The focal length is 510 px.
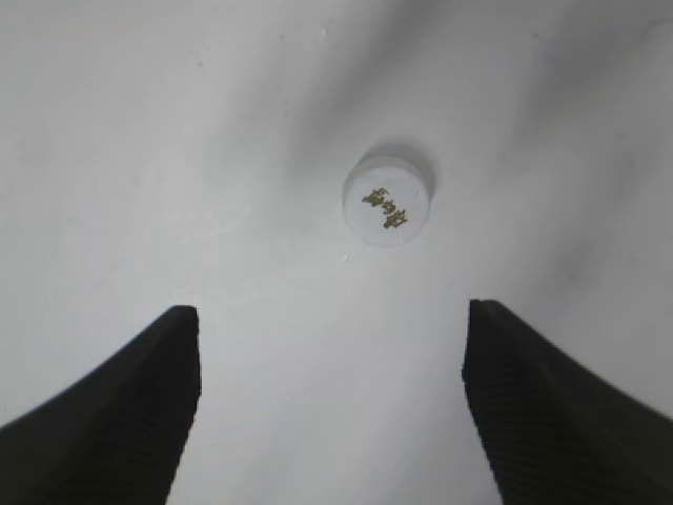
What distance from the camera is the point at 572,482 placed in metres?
0.073

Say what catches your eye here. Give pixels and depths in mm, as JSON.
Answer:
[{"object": "cap", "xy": [387, 201], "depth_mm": 161}]

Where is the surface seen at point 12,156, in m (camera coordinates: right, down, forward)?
(-0.110, -0.026, 0.175)

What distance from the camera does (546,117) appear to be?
0.526ft

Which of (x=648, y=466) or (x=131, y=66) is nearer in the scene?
(x=648, y=466)

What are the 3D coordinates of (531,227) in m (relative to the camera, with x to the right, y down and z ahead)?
(0.065, -0.002, 0.174)

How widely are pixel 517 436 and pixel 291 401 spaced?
0.419 ft

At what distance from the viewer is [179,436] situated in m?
0.106

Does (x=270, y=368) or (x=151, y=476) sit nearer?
(x=151, y=476)

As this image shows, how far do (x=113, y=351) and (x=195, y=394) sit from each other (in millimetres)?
104

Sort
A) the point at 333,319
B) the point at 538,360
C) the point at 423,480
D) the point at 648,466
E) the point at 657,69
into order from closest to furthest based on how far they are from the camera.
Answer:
the point at 648,466 → the point at 538,360 → the point at 657,69 → the point at 333,319 → the point at 423,480

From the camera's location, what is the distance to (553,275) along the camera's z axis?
180 millimetres

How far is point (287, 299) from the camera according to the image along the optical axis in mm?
189

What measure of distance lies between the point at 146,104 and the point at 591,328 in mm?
171

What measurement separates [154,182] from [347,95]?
72mm

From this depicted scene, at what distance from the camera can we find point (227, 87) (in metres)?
0.162

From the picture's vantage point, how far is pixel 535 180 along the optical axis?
168 millimetres

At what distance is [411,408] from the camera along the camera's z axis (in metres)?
0.204
